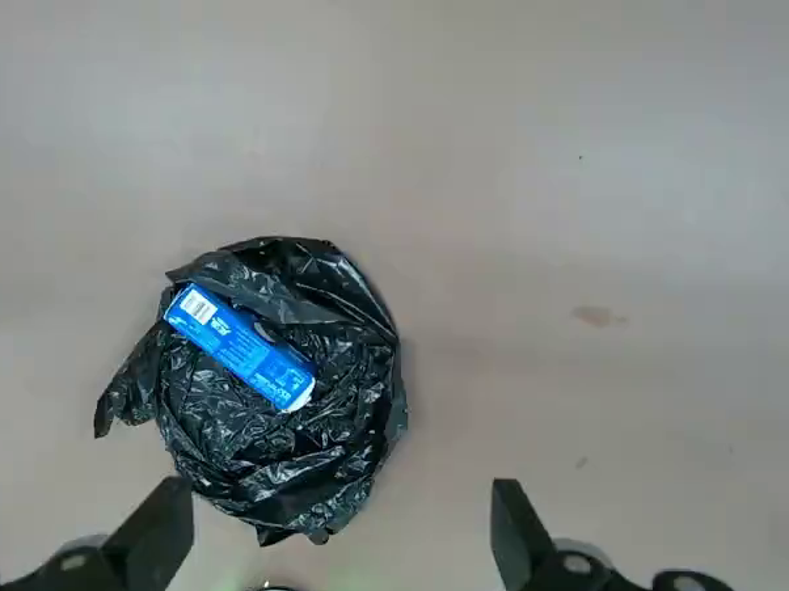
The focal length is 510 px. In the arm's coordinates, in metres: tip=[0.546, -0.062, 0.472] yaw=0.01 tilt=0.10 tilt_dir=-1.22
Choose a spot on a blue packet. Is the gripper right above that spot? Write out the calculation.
Blue packet: pixel (239, 347)
Going straight down, the gripper lands at: (357, 279)
Error right in the image ≈ -0.135 m
Error up in the image ≈ -0.072 m
Image right, in the arm's axes = (cos(yaw), sin(yaw)) = (cos(0.01), sin(0.01)) = (1.000, 0.010)
Image up, in the arm's axes = (-sin(yaw), cos(yaw)) = (-0.010, 1.000)
Move = error right × image right + error up × image up = -0.135 × (1.000, 0.010) + (-0.072) × (-0.010, 1.000) = (-0.134, -0.073) m
Goal = tip + move = (0.546, -0.062) + (-0.134, -0.073) = (0.412, -0.135) m
Length of the move = √((-0.134)² + (-0.073)²) = 0.153 m
Lined up (within 0.02 m)? 0.153 ≥ 0.02, so no
